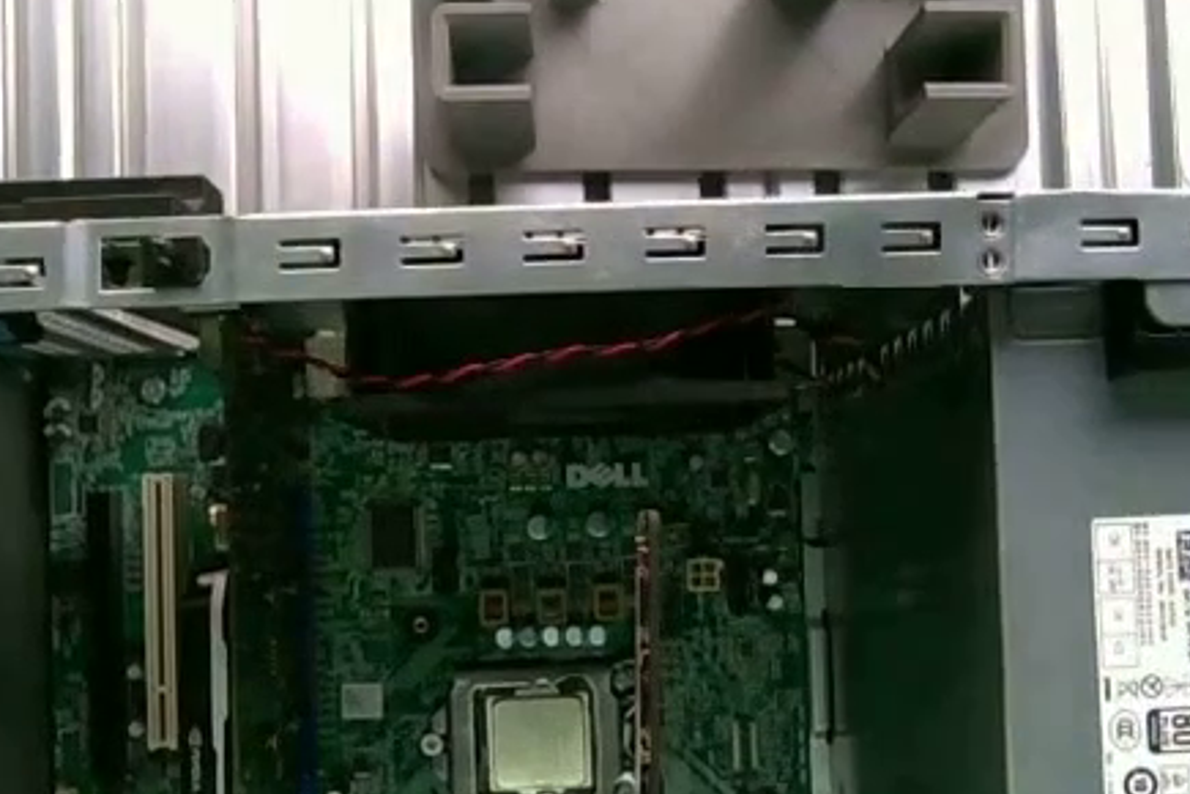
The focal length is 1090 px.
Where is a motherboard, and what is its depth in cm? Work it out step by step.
Position in the image: (362, 655)
Endpoints: (57, 734), (809, 738)
Size in the image = √((809 - 57)² + (738 - 734)²) = 752 px
Real size ≈ 24.2 cm
Depth = focal length × real size / size in the image = 1090 × 24.2 / 752 = 35.1 cm
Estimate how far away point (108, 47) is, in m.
0.367
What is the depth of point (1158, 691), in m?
0.212
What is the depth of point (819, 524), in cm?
36.2
